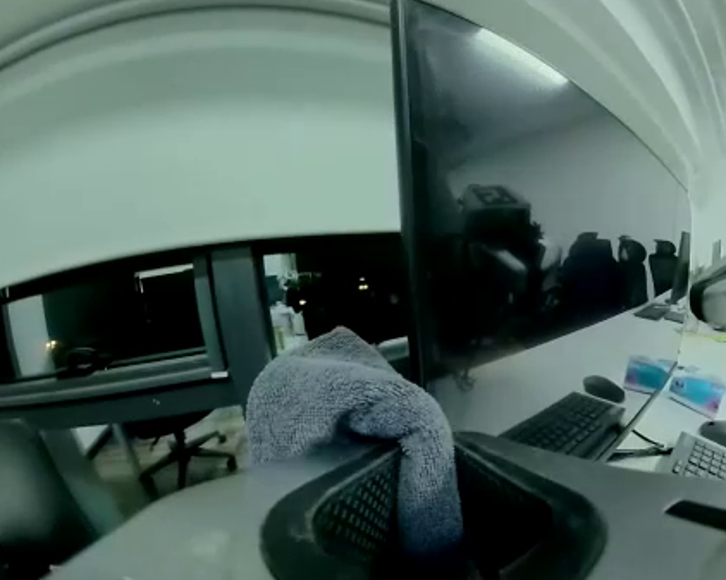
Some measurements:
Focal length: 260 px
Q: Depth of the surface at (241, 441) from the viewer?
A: 65 inches.
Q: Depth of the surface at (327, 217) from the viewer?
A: 20 inches.
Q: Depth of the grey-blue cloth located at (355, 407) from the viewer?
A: 4 inches.
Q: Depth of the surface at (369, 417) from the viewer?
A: 4 inches.
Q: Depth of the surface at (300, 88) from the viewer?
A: 19 inches.
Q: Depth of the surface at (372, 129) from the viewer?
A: 20 inches.
